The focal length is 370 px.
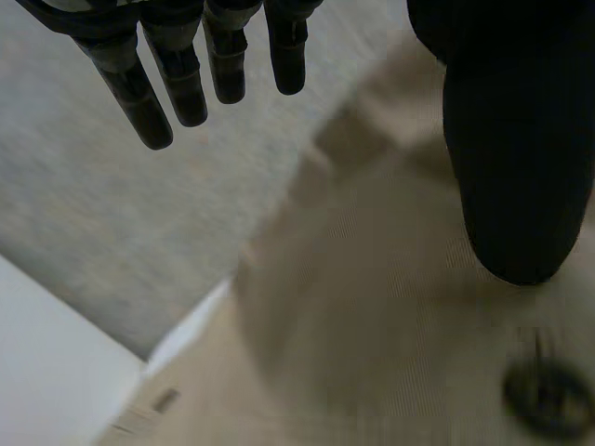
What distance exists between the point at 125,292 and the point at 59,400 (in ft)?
0.604

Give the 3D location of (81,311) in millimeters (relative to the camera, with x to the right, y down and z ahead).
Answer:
(-309, 122, 515)

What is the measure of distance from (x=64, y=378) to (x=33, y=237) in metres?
0.202

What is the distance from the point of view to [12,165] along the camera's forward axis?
457 mm

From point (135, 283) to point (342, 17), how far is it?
49.7cm

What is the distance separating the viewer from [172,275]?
542mm

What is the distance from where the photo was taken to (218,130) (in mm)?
519

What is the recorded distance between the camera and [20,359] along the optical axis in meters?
0.364

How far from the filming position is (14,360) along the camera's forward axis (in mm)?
358

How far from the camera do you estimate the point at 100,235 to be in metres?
0.503

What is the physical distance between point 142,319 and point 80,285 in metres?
0.098

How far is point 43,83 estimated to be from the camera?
1.473 ft

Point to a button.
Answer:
(548,394)

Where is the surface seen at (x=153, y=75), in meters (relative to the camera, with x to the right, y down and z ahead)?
(-0.190, -0.198, 0.478)

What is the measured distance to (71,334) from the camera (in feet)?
1.488

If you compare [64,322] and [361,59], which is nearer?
[64,322]
